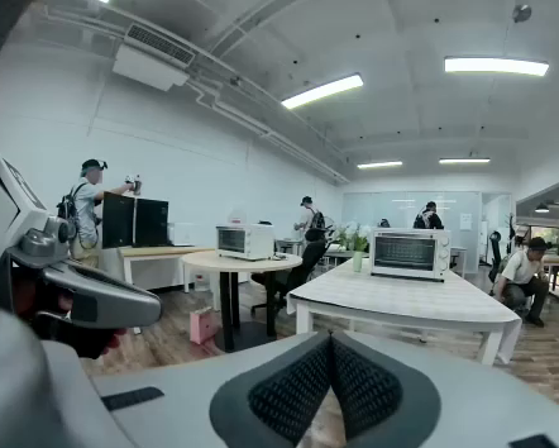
distance from camera to pixel [223, 166]?
A: 380 centimeters
B: 218 centimeters
C: 125 centimeters
D: 71 centimeters
Answer:
A
Which of the two, pixel [262, 241] or pixel [311, 118], is further from the camera?
A: pixel [311, 118]
B: pixel [262, 241]
Answer:
A
Estimate depth: pixel [184, 120].
A: 202 centimeters
B: 498 centimeters
C: 782 centimeters
D: 318 centimeters
Answer:
D
Pixel [292, 190] — depth?
A: 520 centimeters
B: 255 centimeters
Answer:
A
How far is pixel [262, 241] away from pixel [184, 120]?
A: 531 centimeters
B: 291 centimeters
Answer:
B
